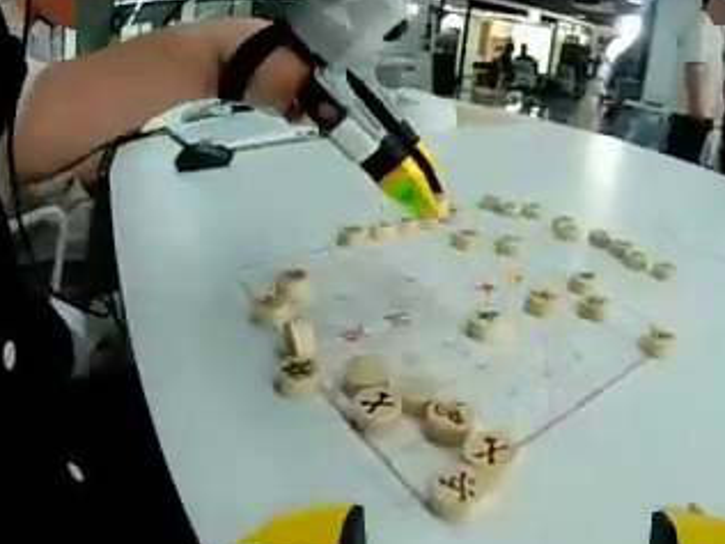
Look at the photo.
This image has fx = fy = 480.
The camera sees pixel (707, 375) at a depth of 26.3 cm.
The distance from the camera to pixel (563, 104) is 441.6 cm.
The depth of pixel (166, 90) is 32.4 cm.
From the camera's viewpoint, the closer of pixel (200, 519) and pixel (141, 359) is pixel (200, 519).
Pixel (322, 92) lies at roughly 30.4 cm from the camera.
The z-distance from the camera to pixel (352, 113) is 30.9 cm.
